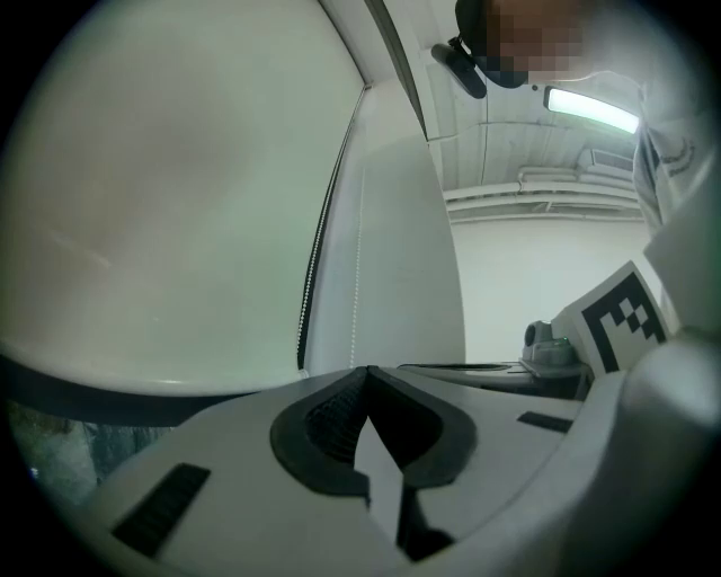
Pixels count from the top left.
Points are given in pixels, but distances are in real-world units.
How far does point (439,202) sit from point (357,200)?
Straight line: 15.7 centimeters.
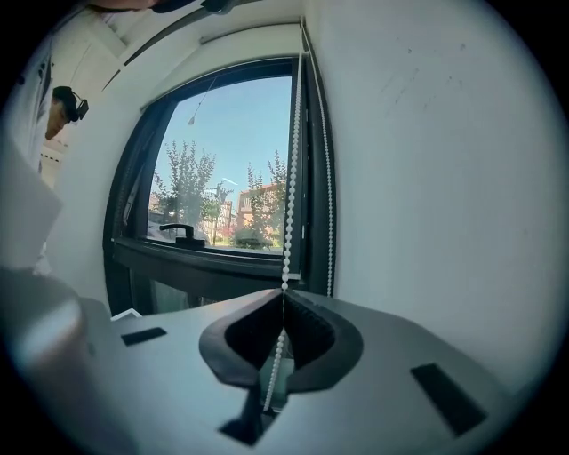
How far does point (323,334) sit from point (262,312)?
Straight line: 3.8 centimeters.
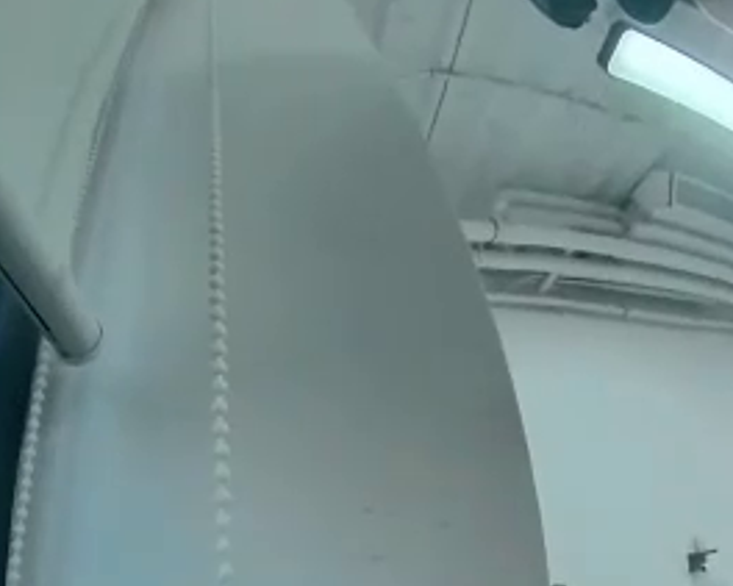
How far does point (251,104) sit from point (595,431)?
Straight line: 229.4 centimeters.
